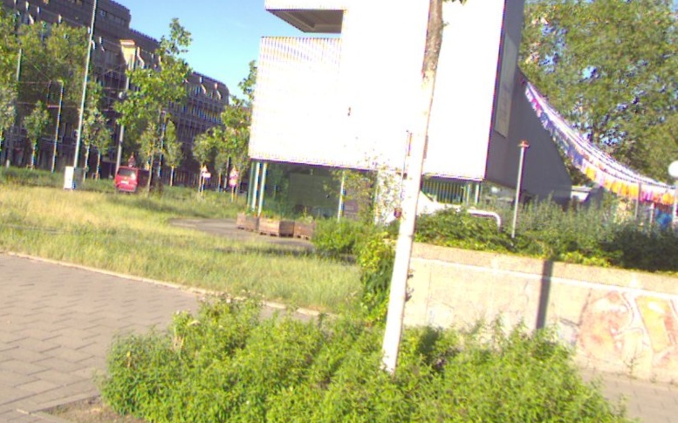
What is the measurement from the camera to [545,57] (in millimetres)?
84761

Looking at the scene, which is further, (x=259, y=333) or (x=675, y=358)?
(x=675, y=358)

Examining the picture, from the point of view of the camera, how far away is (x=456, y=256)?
916 centimetres

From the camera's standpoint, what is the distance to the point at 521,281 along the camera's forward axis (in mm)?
8959

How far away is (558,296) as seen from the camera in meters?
8.85

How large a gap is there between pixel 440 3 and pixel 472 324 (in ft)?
14.2

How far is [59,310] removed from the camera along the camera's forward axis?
24.9 ft

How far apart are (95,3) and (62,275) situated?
88.5 ft

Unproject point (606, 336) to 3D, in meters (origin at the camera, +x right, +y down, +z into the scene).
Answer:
(2.42, 1.12, 8.71)

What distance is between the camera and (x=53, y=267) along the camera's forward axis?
1043 centimetres

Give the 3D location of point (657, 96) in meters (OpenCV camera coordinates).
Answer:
(23.01, -8.29, 69.68)

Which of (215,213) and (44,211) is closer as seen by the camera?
(44,211)

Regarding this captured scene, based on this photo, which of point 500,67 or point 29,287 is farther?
point 500,67

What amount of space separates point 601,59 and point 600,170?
41809mm

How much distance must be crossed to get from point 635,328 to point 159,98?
29.3 m

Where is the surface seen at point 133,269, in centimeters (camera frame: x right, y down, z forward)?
(-260, 72, 1067)

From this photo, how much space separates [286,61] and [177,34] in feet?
17.9

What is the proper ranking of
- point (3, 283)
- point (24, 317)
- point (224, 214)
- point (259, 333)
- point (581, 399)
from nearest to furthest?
point (581, 399), point (259, 333), point (24, 317), point (3, 283), point (224, 214)

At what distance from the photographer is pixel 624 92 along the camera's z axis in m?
75.2

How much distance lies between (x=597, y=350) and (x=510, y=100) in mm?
27944

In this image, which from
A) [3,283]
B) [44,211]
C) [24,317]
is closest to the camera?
[24,317]

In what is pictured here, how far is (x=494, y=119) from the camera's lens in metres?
33.4

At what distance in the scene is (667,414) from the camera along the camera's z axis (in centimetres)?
718
